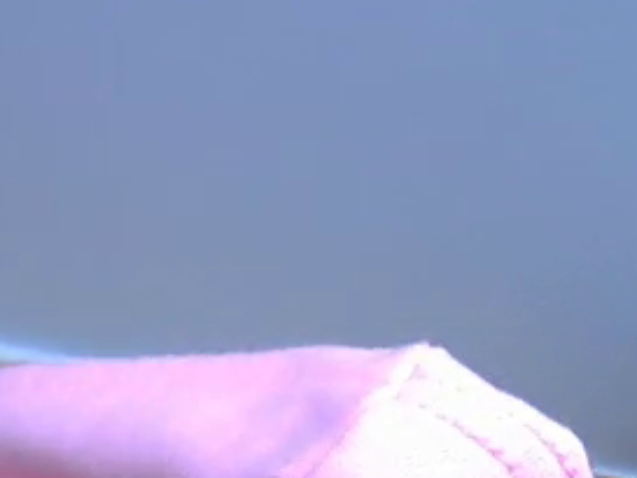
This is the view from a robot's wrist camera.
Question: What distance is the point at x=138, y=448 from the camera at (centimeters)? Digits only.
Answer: 11.9

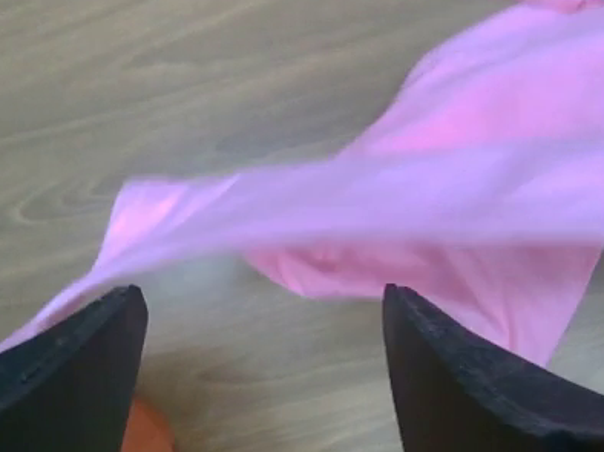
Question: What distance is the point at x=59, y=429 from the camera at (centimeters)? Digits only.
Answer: 9.4

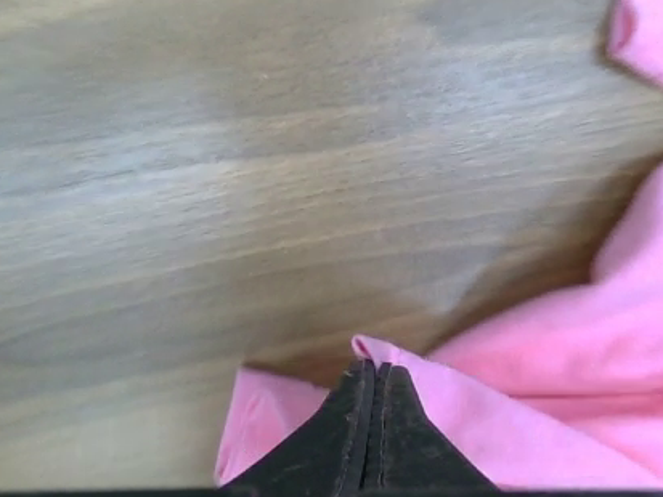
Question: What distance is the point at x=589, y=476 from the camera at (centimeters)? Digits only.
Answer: 17.2

